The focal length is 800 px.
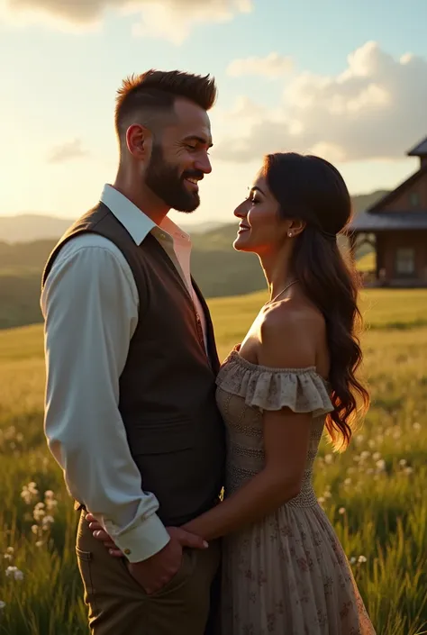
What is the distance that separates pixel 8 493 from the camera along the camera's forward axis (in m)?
6.32

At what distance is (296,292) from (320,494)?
3187 millimetres

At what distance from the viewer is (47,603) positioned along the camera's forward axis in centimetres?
429

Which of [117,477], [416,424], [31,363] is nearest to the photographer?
[117,477]

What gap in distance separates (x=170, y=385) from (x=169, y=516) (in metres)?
0.48

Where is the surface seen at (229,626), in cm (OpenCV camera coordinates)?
(6, 122, 316)

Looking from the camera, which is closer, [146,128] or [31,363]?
[146,128]

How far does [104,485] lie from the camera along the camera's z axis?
8.70ft

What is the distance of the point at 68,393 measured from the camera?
2662 mm

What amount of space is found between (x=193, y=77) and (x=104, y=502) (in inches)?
65.1

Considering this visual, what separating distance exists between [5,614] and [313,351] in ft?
7.78

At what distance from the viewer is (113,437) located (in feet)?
8.74

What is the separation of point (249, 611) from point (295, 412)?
811mm

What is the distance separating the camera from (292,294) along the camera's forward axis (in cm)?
303

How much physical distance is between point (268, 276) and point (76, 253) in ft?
2.98

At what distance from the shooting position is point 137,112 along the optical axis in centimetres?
313

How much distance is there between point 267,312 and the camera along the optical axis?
116 inches

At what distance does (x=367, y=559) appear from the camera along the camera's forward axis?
475 centimetres

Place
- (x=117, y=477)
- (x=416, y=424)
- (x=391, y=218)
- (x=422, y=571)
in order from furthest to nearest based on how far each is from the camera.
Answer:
(x=391, y=218)
(x=416, y=424)
(x=422, y=571)
(x=117, y=477)

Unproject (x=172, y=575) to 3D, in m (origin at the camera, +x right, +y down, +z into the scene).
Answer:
(-0.14, 0.91, 2.83)

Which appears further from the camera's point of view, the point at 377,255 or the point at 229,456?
the point at 377,255

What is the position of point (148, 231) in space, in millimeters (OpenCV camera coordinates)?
(-240, -317, 2943)

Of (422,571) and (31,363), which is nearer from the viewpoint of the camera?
(422,571)
